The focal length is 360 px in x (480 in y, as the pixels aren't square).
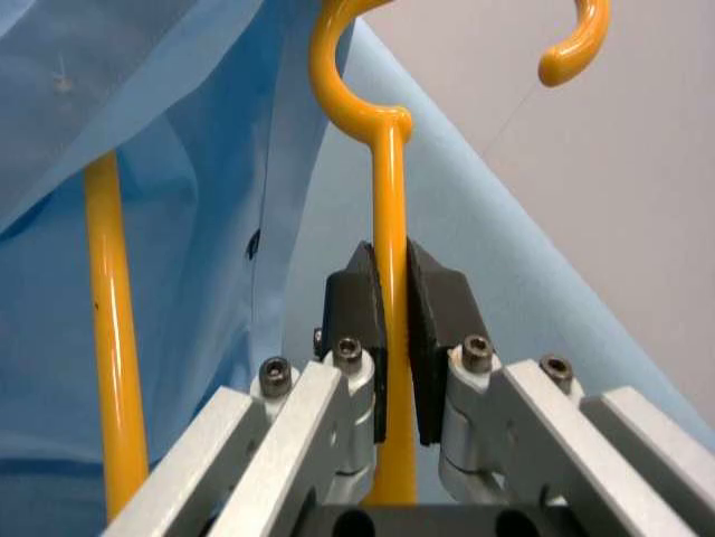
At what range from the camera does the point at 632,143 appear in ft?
1.511

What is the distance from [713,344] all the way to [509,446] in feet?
1.641

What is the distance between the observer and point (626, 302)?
1.468ft

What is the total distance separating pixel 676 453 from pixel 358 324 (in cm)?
6.6

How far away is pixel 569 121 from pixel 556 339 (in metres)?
0.248

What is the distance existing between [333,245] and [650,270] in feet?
1.330

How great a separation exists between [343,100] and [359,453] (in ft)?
0.310

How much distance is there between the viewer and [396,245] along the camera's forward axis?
0.404ft

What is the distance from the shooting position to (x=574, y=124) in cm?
49.0

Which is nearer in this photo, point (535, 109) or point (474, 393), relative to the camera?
point (474, 393)

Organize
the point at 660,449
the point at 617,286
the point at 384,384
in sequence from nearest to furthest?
the point at 660,449
the point at 384,384
the point at 617,286

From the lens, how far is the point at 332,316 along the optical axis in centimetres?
10.0

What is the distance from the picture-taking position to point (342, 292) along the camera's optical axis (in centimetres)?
10.7

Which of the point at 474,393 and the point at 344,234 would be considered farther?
the point at 344,234

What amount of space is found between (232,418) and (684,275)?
21.47 inches

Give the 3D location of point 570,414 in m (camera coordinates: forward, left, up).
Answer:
(0.065, -0.039, -0.019)

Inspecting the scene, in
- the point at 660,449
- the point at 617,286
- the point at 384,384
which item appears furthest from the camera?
the point at 617,286

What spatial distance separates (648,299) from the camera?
1.433 feet

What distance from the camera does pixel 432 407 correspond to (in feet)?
0.311

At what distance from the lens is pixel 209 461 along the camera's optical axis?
6.4 cm

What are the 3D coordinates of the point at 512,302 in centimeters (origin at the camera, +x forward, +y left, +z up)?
(40.7, -17.8, -2.6)

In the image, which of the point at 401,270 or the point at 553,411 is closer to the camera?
the point at 553,411

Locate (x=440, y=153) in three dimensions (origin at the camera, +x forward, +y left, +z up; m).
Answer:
(0.484, -0.116, 0.117)
